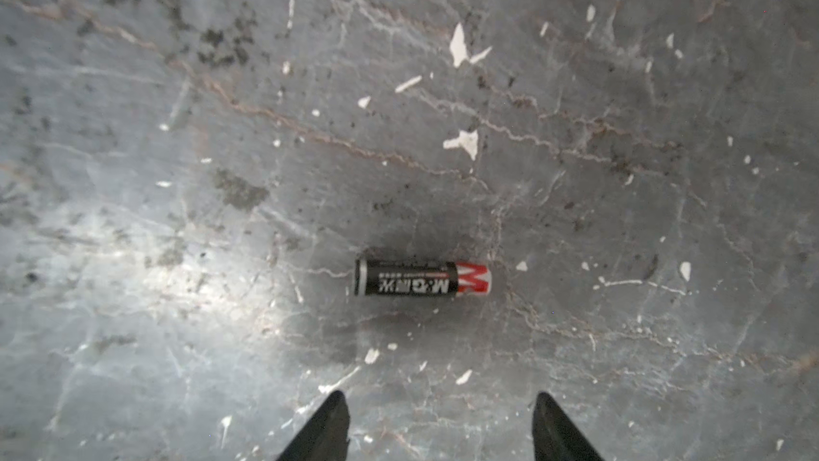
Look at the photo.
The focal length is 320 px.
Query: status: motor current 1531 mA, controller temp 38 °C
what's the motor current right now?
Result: the motor current is 1531 mA.
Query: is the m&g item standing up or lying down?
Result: lying on its side
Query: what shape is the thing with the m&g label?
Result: it's a small cylinder.
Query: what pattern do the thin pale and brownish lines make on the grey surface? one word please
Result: veined
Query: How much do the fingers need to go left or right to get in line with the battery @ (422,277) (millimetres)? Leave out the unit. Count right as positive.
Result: -5
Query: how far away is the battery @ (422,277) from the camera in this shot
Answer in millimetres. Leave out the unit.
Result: 102
